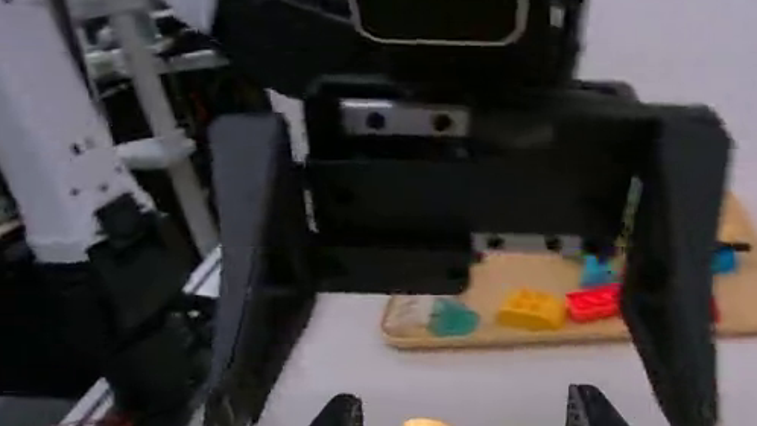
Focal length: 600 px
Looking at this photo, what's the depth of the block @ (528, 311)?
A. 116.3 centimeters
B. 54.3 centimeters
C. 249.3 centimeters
B. 54.3 centimeters
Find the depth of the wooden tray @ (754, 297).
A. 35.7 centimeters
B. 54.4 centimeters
B. 54.4 centimeters
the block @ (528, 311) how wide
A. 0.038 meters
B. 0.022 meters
A. 0.038 meters
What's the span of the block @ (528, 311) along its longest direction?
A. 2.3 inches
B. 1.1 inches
A. 2.3 inches
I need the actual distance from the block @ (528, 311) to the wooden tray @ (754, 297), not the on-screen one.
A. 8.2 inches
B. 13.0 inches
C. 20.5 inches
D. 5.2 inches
A. 8.2 inches
